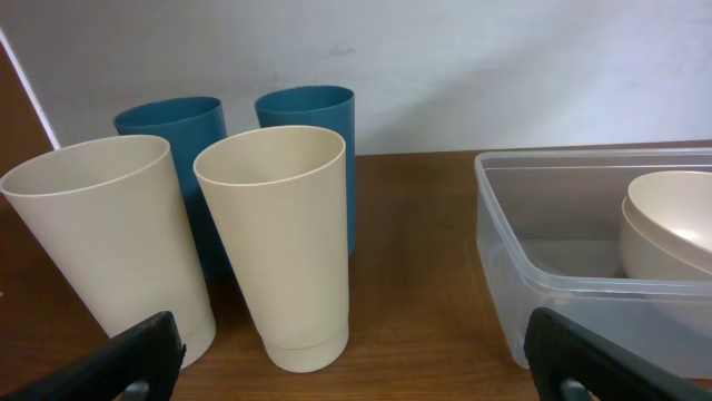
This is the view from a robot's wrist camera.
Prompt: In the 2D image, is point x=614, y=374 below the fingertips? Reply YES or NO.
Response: YES.

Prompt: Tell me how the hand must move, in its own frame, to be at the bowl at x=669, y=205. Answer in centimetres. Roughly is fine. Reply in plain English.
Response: In the gripper frame, the offset from the fingertips to the bowl at x=669, y=205 is 30 centimetres right, 8 centimetres down and 23 centimetres forward.

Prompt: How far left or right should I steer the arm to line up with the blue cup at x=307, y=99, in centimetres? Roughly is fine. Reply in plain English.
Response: The left/right gap between the gripper fingers and the blue cup at x=307, y=99 measures 5 centimetres left.

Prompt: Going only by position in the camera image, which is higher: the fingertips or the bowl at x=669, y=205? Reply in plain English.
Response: The bowl at x=669, y=205 is higher in the camera image.

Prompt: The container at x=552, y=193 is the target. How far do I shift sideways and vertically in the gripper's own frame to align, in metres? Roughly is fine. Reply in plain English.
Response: To line the gripper up with the container at x=552, y=193 in its own frame, it should move 0.20 metres right and 0.08 metres down.

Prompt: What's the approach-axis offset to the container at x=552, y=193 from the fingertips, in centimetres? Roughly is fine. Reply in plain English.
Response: The axial distance from the jaws to the container at x=552, y=193 is 26 centimetres.

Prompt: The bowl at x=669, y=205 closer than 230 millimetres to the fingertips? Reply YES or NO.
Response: NO

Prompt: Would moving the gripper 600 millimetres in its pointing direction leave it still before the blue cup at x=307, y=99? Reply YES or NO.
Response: NO

